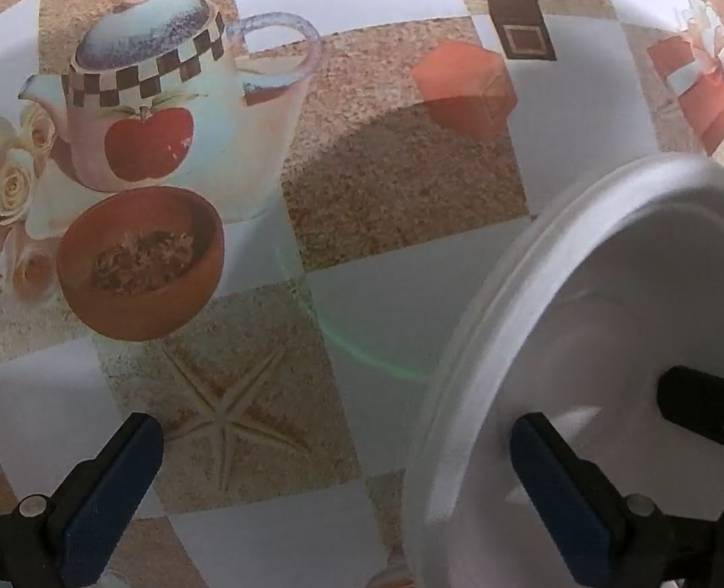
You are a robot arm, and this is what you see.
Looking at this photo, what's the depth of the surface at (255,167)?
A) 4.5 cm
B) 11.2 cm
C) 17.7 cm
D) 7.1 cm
B
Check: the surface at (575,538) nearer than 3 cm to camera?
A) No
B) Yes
A
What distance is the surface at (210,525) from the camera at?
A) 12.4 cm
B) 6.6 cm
A
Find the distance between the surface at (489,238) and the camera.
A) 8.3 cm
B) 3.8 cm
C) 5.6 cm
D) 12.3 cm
D
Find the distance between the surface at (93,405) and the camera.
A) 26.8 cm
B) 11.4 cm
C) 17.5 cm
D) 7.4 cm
B
